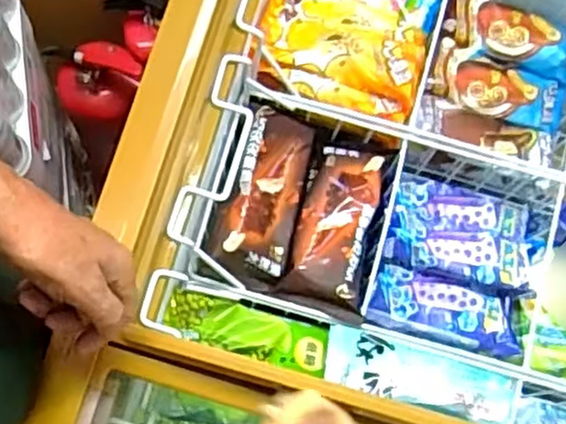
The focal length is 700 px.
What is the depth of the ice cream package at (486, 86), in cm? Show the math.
Opposite edges: (432, 68), (562, 118)
Actual span ≈ 15.8 cm
Apparent span = √((562 − 432)² + (118 − 68)²) = 139 px
Depth = focal length × actual span / apparent span = 700 × 15.8 / 139 = 79.6 cm
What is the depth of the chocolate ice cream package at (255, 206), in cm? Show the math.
Opposite edges: (280, 112), (240, 278)
Actual span ≈ 17.8 cm
Apparent span = √((280 − 240)² + (278 − 112)²) = 171 px
Depth = focal length × actual span / apparent span = 700 × 17.8 / 171 = 72.9 cm
